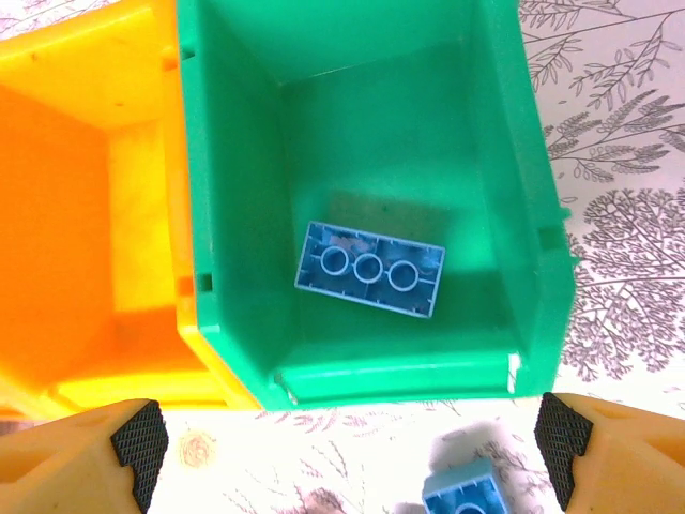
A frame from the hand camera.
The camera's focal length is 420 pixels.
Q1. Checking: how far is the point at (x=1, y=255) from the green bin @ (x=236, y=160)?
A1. 0.118 meters

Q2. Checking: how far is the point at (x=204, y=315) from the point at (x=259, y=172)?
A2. 0.074 meters

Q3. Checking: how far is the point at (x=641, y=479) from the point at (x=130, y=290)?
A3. 0.254 meters

